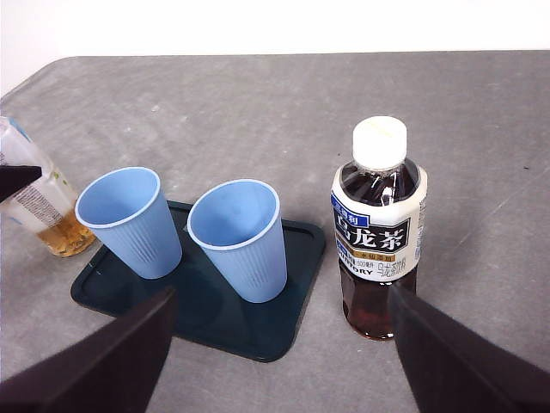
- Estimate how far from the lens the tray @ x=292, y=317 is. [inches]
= 14.6
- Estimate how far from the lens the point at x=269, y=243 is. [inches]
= 12.8
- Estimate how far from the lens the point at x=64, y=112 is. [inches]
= 29.0
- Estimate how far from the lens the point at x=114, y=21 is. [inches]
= 31.8
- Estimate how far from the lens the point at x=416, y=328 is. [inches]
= 3.9
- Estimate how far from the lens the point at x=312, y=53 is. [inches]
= 28.8
